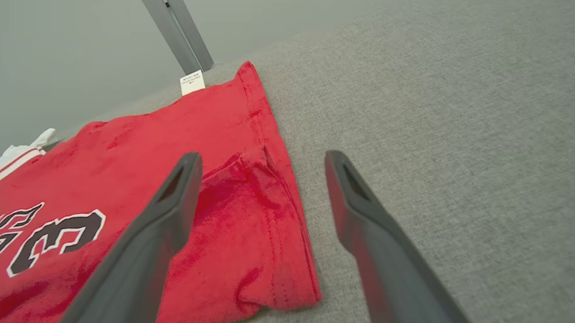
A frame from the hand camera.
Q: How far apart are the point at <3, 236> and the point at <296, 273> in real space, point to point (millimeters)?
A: 250 mm
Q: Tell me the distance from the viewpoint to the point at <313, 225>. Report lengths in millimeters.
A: 173 mm
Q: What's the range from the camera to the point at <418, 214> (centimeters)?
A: 16.5 cm
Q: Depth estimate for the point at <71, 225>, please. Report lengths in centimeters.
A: 21.4 cm
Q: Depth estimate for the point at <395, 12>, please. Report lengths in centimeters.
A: 32.3 cm
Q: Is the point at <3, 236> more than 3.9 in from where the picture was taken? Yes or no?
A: Yes
